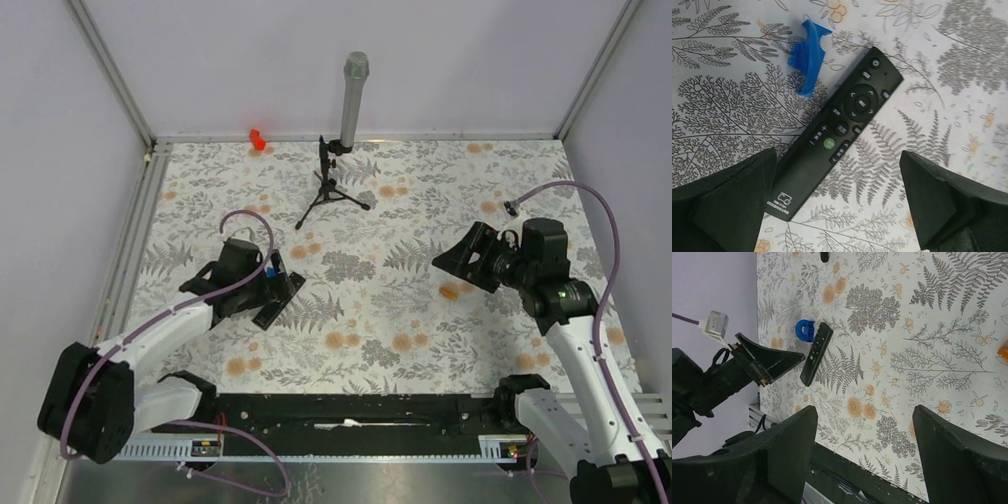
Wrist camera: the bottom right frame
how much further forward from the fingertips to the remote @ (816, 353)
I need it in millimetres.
284
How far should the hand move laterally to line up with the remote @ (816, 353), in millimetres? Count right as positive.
-109
